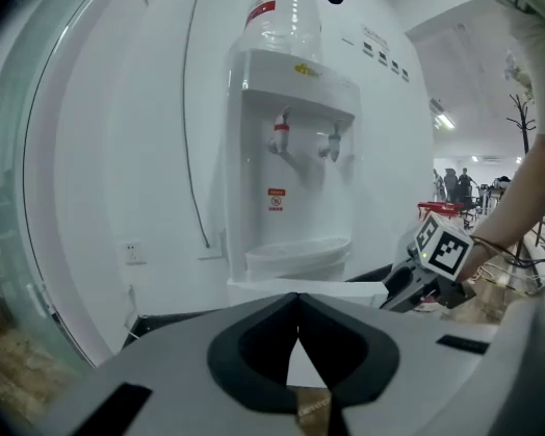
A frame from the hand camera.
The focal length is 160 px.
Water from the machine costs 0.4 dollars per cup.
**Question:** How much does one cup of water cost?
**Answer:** 0.4 dollars

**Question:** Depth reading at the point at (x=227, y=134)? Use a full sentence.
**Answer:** Along the camera's viewing axis, the point at (x=227, y=134) is 0.237 m out.

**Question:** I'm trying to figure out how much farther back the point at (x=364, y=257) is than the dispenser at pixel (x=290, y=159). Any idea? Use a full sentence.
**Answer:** The camera's distance to the point at (x=364, y=257) is greater than its distance to the dispenser at pixel (x=290, y=159) by 0.461 m.

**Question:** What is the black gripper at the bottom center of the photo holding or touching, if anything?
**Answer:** It isn't clear whether it is holding anything, though a pale shape shows between its jaws.

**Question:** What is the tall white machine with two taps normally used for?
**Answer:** Dispensing drinking water

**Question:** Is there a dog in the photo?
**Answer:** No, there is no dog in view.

